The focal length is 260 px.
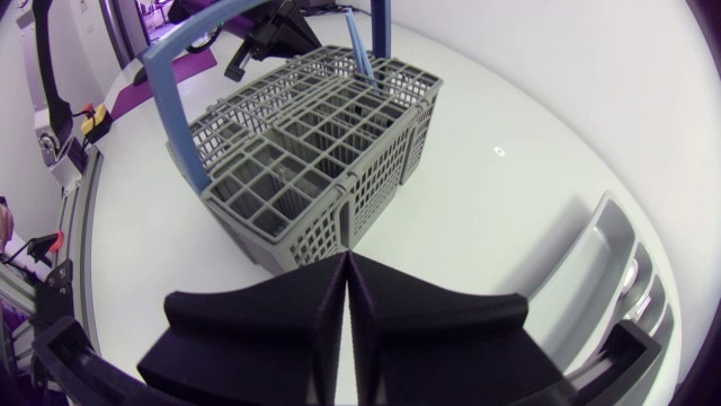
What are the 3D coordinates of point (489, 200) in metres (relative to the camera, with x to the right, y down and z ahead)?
(0.171, 0.012, 0.282)

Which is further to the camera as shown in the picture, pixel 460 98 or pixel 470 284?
pixel 460 98

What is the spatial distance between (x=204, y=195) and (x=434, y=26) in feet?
2.40

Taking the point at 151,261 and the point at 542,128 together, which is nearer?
the point at 151,261

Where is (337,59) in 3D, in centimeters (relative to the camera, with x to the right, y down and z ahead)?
(-1.3, -13.7, 24.4)

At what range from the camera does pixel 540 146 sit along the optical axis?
1.145 ft

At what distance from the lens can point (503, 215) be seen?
26.7cm

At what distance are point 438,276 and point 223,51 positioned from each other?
0.76m

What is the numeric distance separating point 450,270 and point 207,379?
0.24 metres

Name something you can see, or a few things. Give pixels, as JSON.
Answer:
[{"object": "basket", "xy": [316, 169]}]

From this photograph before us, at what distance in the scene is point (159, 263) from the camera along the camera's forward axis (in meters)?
0.23

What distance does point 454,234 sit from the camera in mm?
255

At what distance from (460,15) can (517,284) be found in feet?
2.08

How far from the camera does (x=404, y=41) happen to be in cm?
59.6

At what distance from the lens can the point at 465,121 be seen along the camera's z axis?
0.38m

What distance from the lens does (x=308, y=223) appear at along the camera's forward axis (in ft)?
0.45

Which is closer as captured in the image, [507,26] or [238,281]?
[238,281]

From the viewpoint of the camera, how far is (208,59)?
0.57 meters
